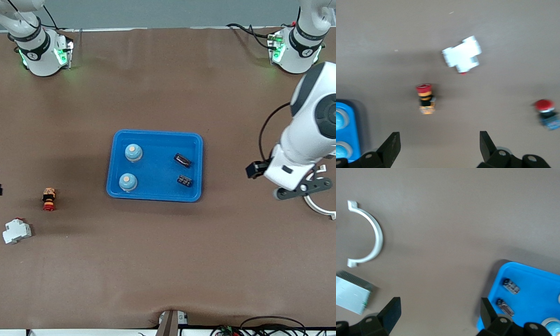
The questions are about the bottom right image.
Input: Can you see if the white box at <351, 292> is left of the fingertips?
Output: Yes.
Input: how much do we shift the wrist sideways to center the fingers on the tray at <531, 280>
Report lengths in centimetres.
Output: Right: 27.4 cm.
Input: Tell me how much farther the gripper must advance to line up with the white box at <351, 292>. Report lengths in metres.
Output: Roughly 0.252 m.
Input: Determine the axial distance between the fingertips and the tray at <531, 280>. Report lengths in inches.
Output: Roughly 10.4 in.
